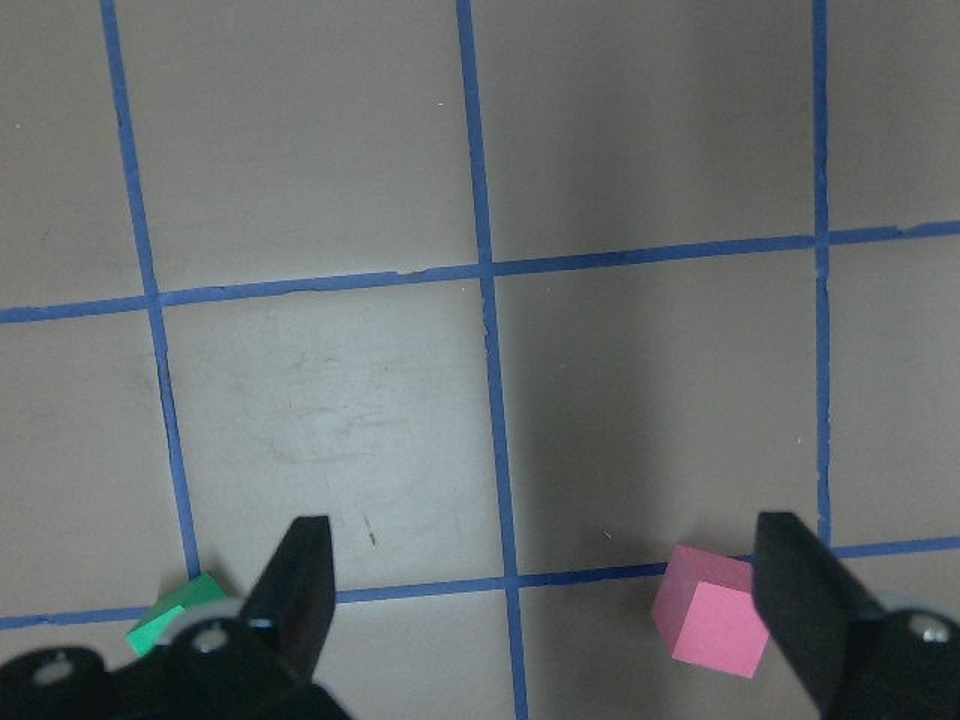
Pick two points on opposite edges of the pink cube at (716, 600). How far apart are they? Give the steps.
Physical size ~ 8.0 cm
Edges: (699, 665), (728, 558)
Size in pixels = sqrt((728 - 699)**2 + (665 - 558)**2) = 111 px
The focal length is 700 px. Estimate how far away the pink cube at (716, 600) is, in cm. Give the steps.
Depth = focal length * physical size / size in pixels = 700 * 8.0 / 111 = 50.5 cm
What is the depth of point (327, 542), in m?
0.140
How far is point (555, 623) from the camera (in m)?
0.548
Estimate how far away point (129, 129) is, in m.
0.490
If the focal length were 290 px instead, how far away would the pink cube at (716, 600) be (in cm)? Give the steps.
Depth = focal length * physical size / size in pixels = 290 * 8.0 / 111 = 20.9 cm
